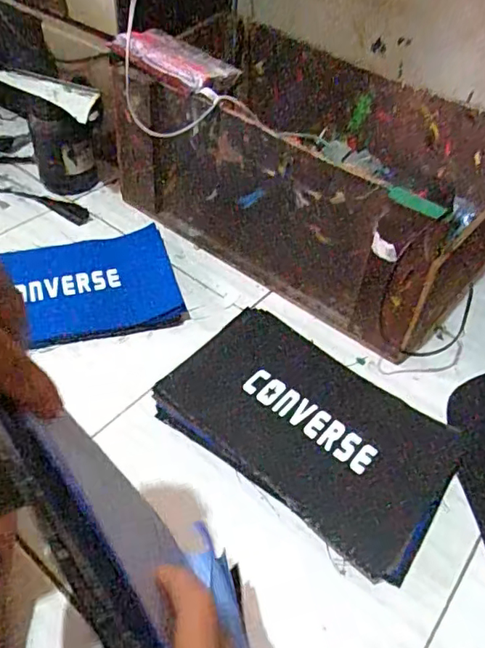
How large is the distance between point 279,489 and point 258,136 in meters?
0.461

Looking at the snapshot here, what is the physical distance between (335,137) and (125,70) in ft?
1.282

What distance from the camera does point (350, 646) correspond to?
1.681 feet

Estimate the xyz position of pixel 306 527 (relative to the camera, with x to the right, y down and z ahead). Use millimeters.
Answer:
(68, 215, 581)

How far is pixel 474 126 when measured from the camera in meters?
0.849

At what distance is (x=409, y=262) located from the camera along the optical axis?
72.0cm

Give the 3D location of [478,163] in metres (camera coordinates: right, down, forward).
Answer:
(0.387, -0.264, 0.868)

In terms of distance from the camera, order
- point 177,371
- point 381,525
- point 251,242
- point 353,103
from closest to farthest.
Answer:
1. point 381,525
2. point 177,371
3. point 251,242
4. point 353,103

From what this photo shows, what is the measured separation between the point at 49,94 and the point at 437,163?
0.662 m

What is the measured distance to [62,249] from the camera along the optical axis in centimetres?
85.4

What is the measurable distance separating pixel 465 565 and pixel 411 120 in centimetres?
68.6

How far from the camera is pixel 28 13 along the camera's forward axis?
3.237 ft

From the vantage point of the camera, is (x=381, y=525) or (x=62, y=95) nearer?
(x=381, y=525)

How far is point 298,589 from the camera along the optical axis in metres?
0.543

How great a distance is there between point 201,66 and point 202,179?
167 millimetres

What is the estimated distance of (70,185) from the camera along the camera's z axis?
0.987m

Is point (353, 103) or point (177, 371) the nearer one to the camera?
point (177, 371)

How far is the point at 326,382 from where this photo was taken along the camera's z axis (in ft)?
2.197

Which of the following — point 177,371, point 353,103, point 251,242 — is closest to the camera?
point 177,371

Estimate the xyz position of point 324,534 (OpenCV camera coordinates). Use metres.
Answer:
(0.087, 0.221, 0.578)

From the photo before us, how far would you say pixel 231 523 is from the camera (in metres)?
0.584

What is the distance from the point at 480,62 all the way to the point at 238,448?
0.673 metres

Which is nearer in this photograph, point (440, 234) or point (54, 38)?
point (440, 234)
